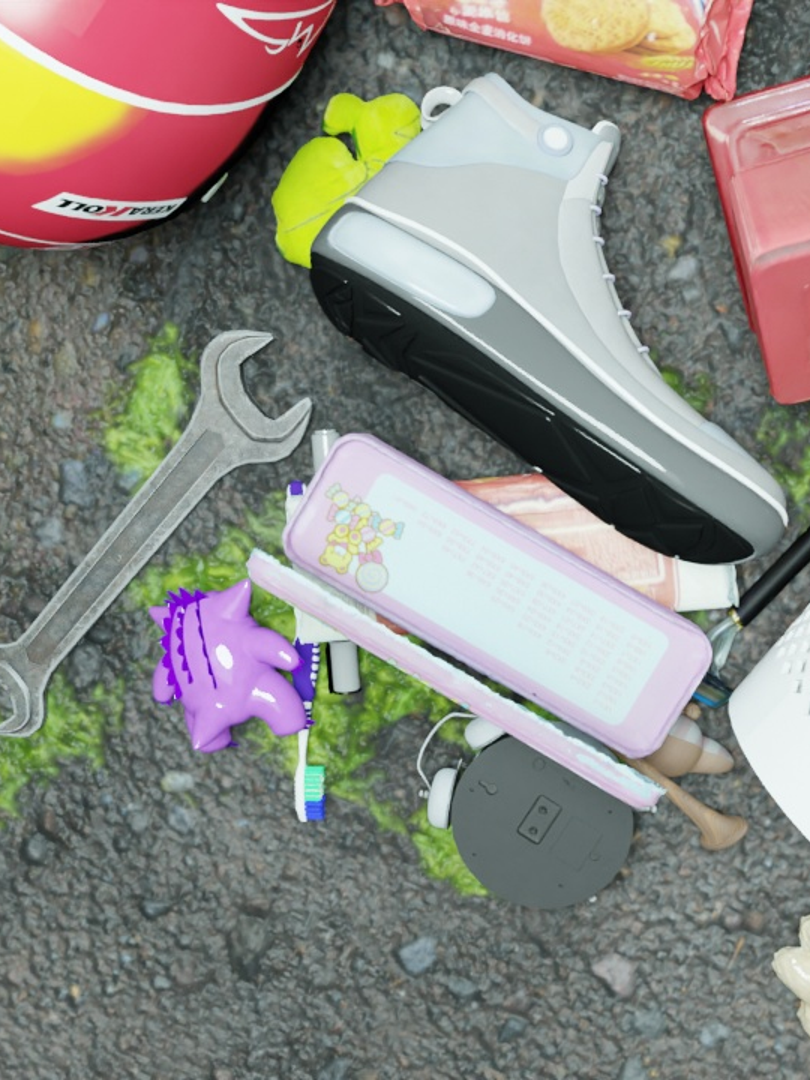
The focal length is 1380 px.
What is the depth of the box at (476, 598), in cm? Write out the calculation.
Opposite edges: (297, 498), (678, 724)
Real size across the line of sight ≈ 20.4 cm
Size in the image = √((678 - 297)² + (724 - 498)²) = 443 px
Depth = focal length · real size / size in the image = 1380 · 20.4 / 443 = 63.5 cm
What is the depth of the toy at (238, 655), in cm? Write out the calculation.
Opposite edges: (223, 590), (223, 749)
Real size across the line of sight ≈ 8.3 cm
Size in the image = 749 - 590 = 159 px
Depth = focal length · real size / size in the image = 1380 · 8.3 / 159 = 72.0 cm
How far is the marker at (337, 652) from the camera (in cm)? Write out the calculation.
Opposite edges: (325, 428), (345, 694)
Real size across the line of sight ≈ 14.1 cm
Size in the image = √((345 - 325)² + (694 - 428)²) = 267 px
Depth = focal length · real size / size in the image = 1380 · 14.1 / 267 = 72.9 cm
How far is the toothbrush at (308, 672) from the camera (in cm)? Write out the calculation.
Opposite edges: (301, 483), (308, 822)
Real size across the line of sight ≈ 18.2 cm
Size in the image = √((308 - 301)² + (822 - 483)²) = 339 px
Depth = focal length · real size / size in the image = 1380 · 18.2 / 339 = 74.1 cm
